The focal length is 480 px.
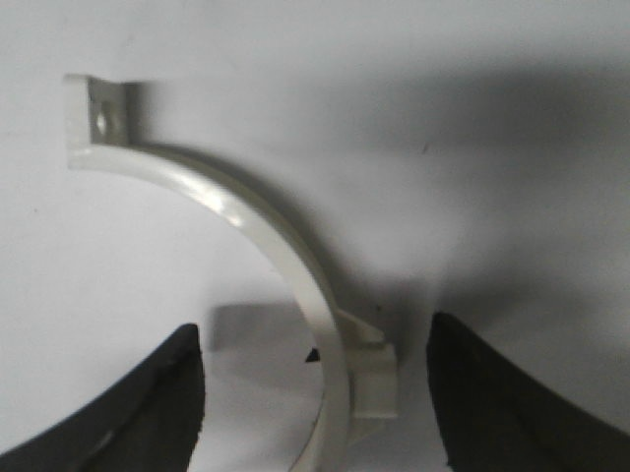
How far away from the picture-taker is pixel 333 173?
126 mm

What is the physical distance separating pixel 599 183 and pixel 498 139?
2.9 cm

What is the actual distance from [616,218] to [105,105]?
131mm

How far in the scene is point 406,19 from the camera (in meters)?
0.122

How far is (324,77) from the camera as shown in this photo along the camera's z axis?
0.123 meters

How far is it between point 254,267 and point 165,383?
0.154 feet

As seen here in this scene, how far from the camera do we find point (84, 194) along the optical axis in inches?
5.08

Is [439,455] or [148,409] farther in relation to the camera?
[439,455]

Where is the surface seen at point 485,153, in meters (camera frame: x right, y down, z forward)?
(0.045, -0.018, 0.125)

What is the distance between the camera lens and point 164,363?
0.092 metres

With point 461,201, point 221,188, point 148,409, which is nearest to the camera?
point 148,409

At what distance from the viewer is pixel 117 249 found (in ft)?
0.428

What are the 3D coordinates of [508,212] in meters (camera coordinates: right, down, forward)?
(0.051, -0.003, 0.127)

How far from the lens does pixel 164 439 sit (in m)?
0.087

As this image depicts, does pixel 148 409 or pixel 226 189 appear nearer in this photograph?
pixel 148 409

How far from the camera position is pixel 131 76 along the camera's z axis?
0.124 metres

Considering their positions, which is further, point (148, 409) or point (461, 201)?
point (461, 201)

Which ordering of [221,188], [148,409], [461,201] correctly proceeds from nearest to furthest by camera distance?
1. [148,409]
2. [221,188]
3. [461,201]

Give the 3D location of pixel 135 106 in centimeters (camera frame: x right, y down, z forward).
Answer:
(-4.5, -3.0, 12.5)

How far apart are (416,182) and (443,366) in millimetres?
47

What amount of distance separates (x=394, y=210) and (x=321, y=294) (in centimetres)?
3.2

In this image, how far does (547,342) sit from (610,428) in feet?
0.219

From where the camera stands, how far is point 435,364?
4.35 inches
